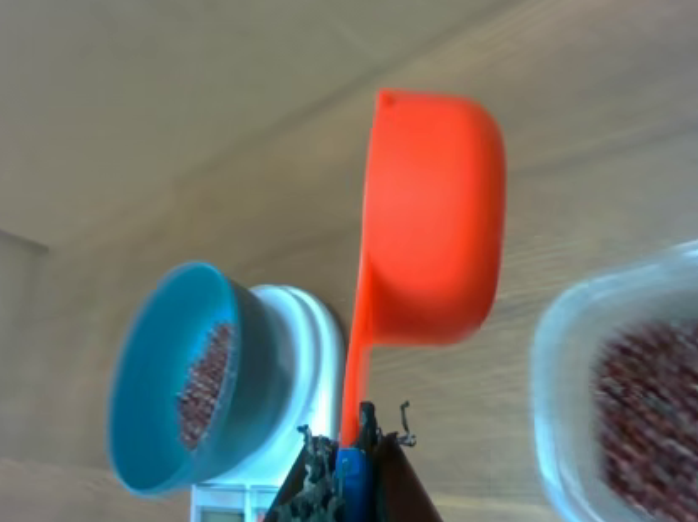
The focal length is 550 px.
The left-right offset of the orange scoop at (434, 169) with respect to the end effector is 1.3 cm to the right.
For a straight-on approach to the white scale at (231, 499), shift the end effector 10.8 cm to the left and 27.1 cm down.
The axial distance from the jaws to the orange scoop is 3.7 cm.
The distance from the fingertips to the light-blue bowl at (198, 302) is 39.1 cm.
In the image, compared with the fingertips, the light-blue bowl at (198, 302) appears higher.
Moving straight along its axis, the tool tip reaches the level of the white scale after 24.0 cm.
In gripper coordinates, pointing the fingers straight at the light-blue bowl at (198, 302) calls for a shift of 14.5 cm to the left and 14.6 cm down.
